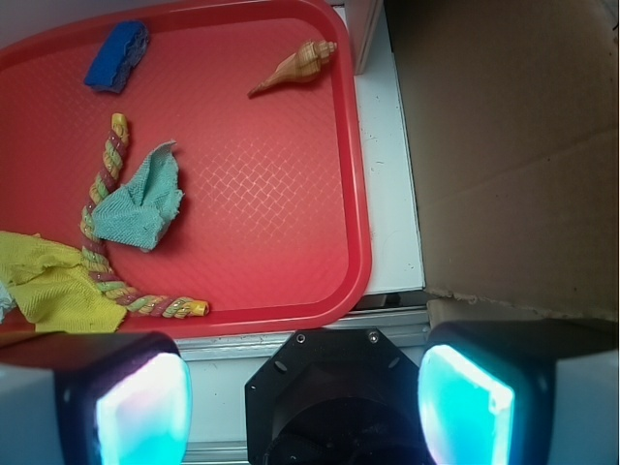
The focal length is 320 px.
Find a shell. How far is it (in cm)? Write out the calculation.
Position in the image: (294, 67)
Edges: (284, 60), (303, 83)
Span in pixels = √((303 - 284)² + (83 - 60)²) = 30 px
True span ≈ 2.6 cm
Distance = focal length × true span / span in pixels = 320 × 2.6 / 30 = 27.7 cm
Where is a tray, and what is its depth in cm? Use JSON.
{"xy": [280, 223], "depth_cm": 28.6}
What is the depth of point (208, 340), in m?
0.282
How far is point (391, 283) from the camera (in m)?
0.282
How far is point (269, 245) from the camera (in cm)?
28.5
